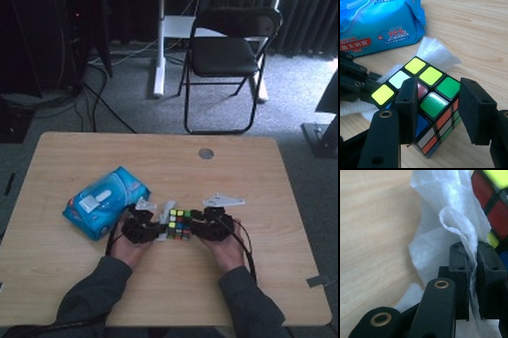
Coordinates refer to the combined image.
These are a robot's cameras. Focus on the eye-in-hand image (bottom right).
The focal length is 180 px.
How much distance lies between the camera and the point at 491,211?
3.11 inches

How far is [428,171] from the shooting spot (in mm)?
97

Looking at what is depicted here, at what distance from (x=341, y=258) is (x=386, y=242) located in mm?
27

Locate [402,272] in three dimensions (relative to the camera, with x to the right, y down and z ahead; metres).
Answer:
(-0.012, 0.011, 0.112)

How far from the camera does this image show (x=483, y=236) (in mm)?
85

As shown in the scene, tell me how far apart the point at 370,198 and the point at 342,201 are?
1.8 cm

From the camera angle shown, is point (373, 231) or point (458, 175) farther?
point (373, 231)

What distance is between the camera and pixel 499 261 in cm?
6.6

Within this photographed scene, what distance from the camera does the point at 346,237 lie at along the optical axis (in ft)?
0.386

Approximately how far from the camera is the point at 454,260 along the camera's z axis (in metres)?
0.069

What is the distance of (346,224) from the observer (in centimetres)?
12.2

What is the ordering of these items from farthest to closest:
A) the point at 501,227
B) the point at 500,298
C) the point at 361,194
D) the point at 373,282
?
1. the point at 361,194
2. the point at 373,282
3. the point at 501,227
4. the point at 500,298

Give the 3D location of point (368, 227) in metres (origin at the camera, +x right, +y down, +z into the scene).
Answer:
(-0.035, -0.018, 0.123)

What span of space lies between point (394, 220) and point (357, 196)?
1.23 inches

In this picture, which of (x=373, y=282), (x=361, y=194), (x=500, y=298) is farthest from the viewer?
(x=361, y=194)

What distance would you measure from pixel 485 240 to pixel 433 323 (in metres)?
0.056

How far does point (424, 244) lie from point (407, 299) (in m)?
0.030

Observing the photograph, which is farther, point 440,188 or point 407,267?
point 407,267

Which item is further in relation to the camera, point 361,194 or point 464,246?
point 361,194

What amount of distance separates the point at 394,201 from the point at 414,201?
0.61 inches

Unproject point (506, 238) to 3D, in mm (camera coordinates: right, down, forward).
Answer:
(40, -7, 80)

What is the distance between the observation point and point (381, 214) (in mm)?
129

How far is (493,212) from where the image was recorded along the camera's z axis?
0.078 m
